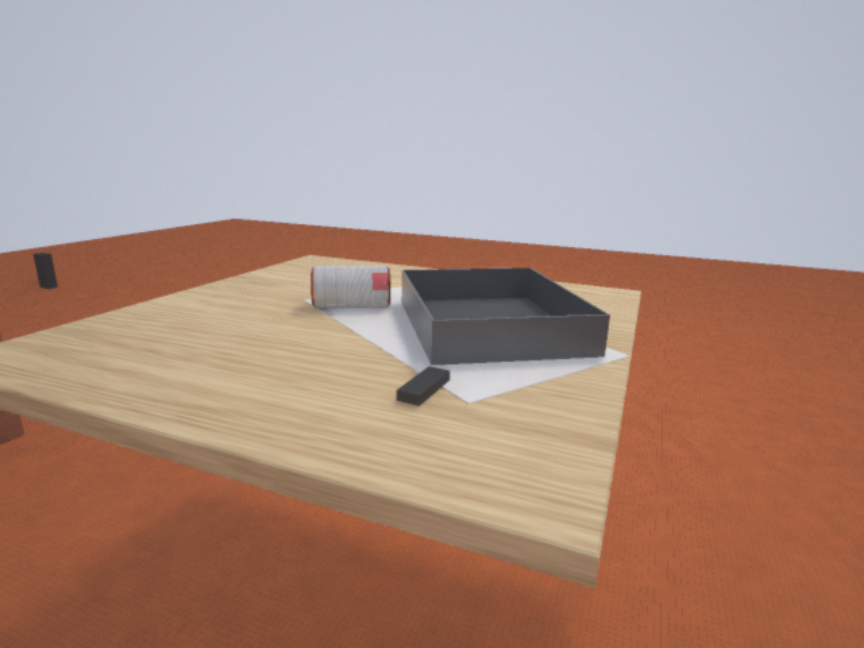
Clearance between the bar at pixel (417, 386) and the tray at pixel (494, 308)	3.1 cm
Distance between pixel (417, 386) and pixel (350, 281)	32.0 cm
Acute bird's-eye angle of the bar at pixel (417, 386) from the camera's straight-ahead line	26°
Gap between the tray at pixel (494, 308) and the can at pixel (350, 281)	2.0 cm
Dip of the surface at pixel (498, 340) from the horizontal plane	90°
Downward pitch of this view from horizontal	18°
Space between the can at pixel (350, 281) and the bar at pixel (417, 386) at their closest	25.4 cm
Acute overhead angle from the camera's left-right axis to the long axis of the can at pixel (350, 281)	7°
